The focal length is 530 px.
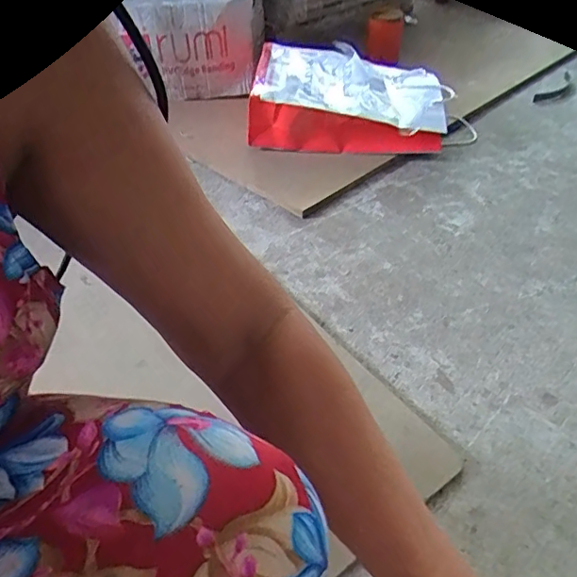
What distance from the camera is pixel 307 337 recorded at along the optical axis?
1.086 feet

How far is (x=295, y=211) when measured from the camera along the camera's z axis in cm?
89.8

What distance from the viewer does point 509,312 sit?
2.403 feet

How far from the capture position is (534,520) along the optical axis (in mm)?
538

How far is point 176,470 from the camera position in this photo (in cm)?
18.8

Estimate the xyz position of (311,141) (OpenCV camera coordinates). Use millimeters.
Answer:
(43, -270, 976)

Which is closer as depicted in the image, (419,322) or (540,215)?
(419,322)

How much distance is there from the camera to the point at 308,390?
12.62 inches

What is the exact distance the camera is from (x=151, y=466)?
0.19 m

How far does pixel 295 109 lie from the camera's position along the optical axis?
3.196ft

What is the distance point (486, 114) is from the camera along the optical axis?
1011 millimetres

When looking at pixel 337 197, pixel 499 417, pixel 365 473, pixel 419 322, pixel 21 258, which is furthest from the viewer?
pixel 337 197

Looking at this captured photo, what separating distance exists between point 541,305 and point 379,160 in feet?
1.25

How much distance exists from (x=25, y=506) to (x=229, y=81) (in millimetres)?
1036

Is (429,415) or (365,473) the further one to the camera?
(429,415)

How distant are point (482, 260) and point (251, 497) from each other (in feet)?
2.25

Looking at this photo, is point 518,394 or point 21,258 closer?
point 21,258

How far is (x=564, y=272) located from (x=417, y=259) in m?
0.21

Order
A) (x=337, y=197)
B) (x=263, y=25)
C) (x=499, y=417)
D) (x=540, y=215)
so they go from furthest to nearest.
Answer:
1. (x=263, y=25)
2. (x=337, y=197)
3. (x=540, y=215)
4. (x=499, y=417)

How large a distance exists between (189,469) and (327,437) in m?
0.14

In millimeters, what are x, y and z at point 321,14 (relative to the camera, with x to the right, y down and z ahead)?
(74, -621, 1202)

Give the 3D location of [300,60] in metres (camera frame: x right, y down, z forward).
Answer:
(0.023, -0.452, 1.051)

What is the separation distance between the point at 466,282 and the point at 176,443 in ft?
2.15
